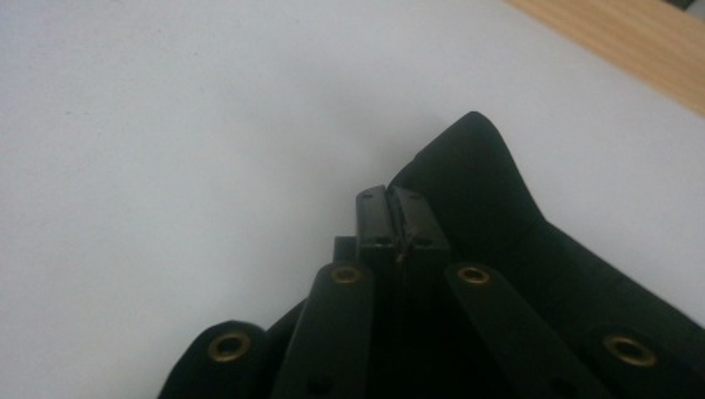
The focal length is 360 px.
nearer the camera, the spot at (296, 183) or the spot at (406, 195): The spot at (406, 195)
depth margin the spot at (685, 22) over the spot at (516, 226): 9.6 cm
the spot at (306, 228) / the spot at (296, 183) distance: 1.9 cm
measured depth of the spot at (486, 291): 6.8 cm
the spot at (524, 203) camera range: 11.8 cm
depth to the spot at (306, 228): 13.0 cm
